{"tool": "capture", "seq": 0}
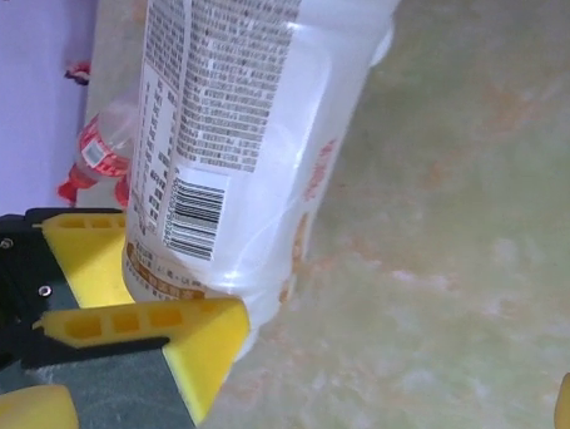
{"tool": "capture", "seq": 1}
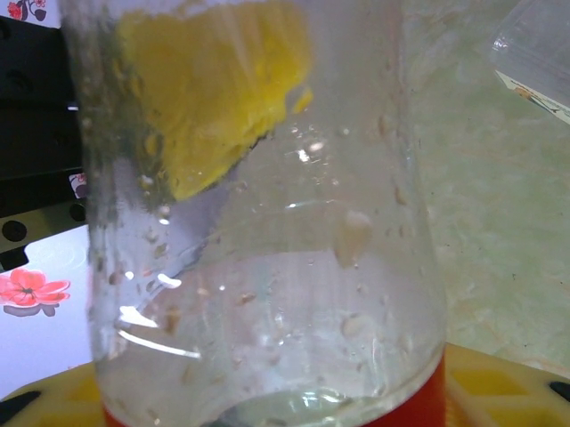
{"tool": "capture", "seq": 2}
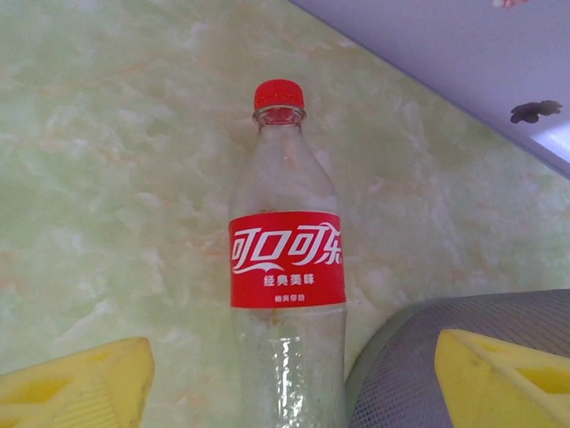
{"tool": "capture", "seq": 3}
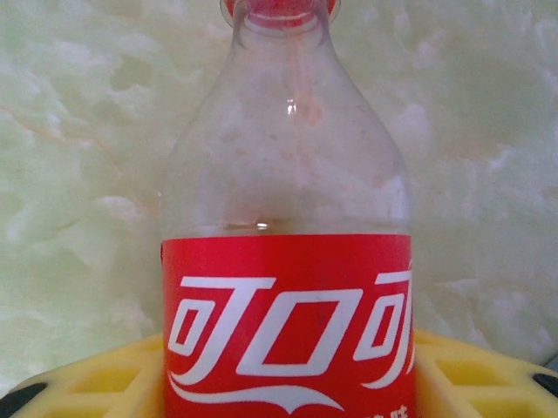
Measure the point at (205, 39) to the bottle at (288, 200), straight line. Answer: 8.5 centimetres.
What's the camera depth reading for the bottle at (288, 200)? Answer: 6.7 centimetres.
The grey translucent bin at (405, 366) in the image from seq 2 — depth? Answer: 19.3 centimetres.
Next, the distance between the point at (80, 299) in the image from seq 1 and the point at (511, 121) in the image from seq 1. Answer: 66.6 centimetres.
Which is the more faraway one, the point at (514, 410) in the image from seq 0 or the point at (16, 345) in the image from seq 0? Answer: The point at (514, 410) in the image from seq 0.
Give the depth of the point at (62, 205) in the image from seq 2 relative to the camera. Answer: 18.3 centimetres.
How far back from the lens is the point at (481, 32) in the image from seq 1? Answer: 29.3 centimetres.
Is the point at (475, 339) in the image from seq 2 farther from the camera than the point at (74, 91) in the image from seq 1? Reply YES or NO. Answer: NO.
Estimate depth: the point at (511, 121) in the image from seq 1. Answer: 25.5 centimetres.
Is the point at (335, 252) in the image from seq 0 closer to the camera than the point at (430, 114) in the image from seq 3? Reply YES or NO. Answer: NO.
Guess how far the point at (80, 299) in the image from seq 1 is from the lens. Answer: 59.9 centimetres.
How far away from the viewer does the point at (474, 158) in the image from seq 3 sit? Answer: 15.5 centimetres.
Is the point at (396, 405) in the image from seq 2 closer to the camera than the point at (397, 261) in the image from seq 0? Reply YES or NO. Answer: YES.
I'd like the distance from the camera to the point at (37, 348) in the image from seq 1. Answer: 59.1 centimetres.
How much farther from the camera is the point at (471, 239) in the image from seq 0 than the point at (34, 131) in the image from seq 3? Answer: 13.7 centimetres.
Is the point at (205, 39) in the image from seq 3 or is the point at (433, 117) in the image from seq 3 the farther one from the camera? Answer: The point at (433, 117) in the image from seq 3.
